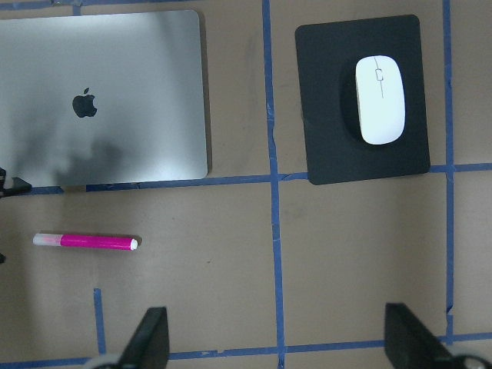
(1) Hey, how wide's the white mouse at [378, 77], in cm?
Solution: 5.9
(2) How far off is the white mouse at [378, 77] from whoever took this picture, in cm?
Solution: 43.9
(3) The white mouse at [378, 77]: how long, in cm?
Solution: 11.0
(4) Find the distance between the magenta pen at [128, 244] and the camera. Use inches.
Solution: 18.2
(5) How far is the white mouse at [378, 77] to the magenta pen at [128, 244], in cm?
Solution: 37.9
